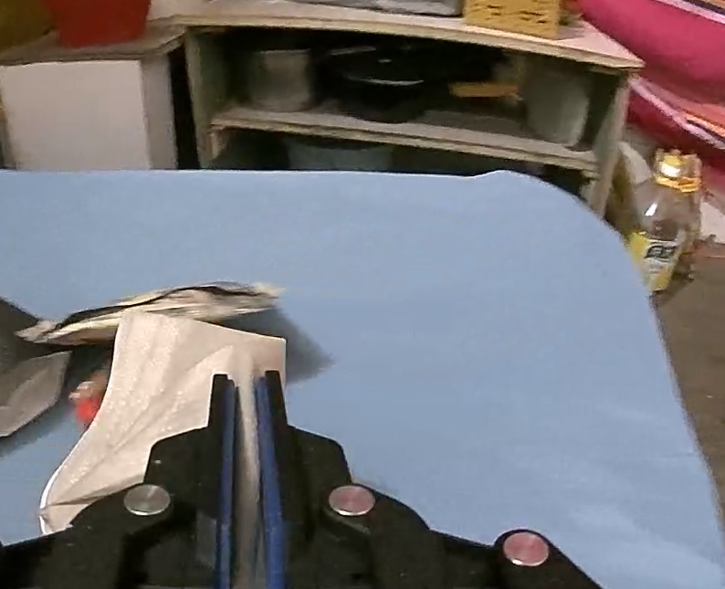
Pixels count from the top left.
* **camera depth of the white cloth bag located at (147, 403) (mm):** 144
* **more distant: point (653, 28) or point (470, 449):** point (653, 28)
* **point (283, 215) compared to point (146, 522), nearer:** point (146, 522)
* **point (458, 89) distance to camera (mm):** 938
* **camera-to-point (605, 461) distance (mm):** 257
